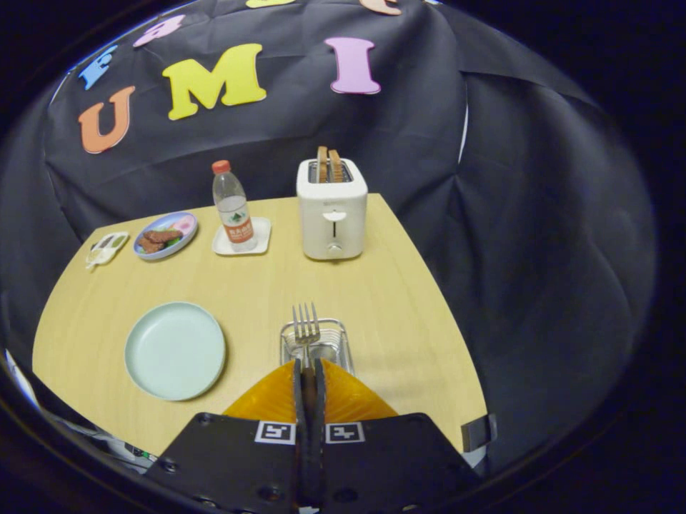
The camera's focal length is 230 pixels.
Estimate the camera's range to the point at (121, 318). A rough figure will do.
30 cm
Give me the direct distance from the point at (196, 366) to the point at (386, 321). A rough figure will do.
31 cm
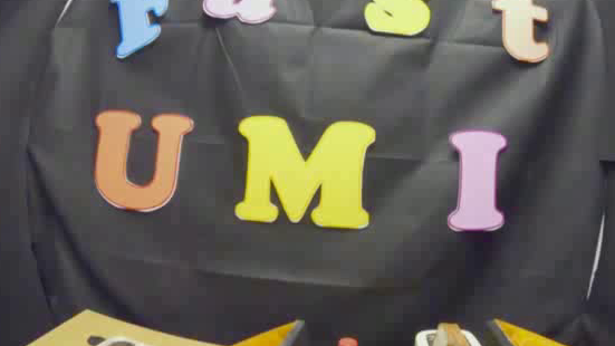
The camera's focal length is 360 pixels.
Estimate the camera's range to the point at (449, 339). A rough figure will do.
53 cm
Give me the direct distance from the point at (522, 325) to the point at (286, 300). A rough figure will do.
68 cm
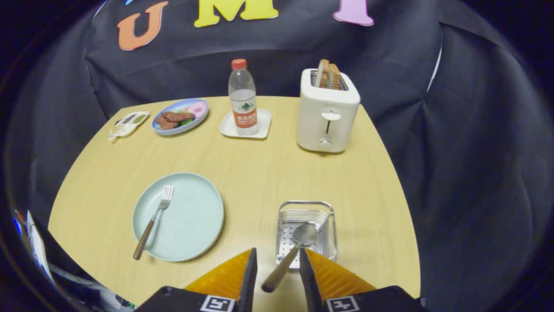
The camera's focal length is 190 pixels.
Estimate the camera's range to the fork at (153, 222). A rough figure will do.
28 cm
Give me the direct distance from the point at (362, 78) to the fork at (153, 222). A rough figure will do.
88 cm
